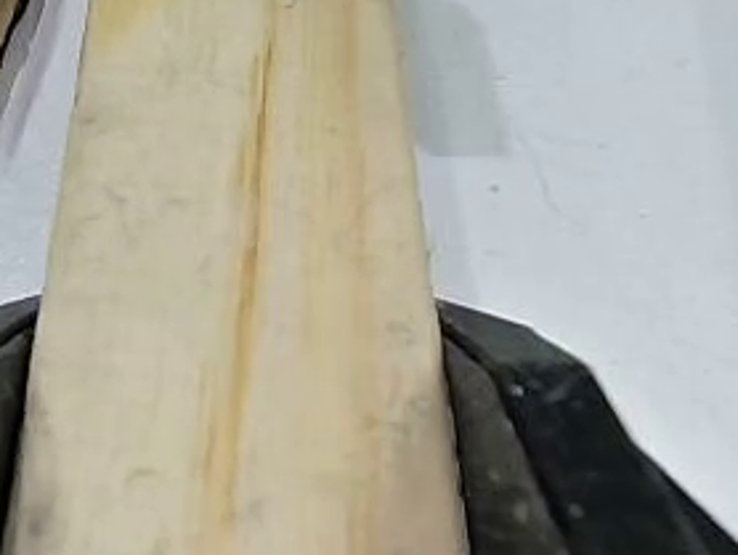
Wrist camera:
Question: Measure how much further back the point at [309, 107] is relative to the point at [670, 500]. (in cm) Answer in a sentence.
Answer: Compared with the point at [670, 500], the point at [309, 107] is farther from the lens by 3.5 centimetres.

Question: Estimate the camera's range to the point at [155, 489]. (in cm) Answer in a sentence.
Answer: The estimated depth of the point at [155, 489] from the camera is 7.4 centimetres.

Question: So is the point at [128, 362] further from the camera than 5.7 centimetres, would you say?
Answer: yes

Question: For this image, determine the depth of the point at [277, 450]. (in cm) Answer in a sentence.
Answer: The point at [277, 450] appears at a camera distance of 7.7 centimetres.

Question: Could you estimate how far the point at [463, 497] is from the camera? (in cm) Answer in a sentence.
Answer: From the lens, the point at [463, 497] is about 7.9 centimetres away.

